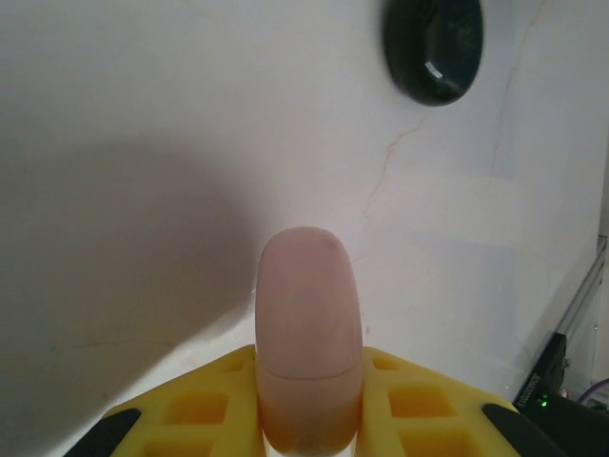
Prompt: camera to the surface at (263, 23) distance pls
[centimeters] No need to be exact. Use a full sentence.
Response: The z-distance from the camera to the surface at (263, 23) is 10 cm.

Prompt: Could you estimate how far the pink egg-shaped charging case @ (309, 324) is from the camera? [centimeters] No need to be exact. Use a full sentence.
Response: In this image, the depth of the pink egg-shaped charging case @ (309, 324) is roughly 6 cm.

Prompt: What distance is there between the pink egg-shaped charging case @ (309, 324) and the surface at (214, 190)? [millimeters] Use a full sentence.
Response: A straight line from the pink egg-shaped charging case @ (309, 324) to the surface at (214, 190) would be 51 mm long.

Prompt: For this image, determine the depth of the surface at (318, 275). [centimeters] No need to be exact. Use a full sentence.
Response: The camera sees the surface at (318, 275) at a depth of 7 cm.

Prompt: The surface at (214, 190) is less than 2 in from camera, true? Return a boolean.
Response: false

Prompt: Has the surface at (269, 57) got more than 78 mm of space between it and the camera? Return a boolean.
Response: true

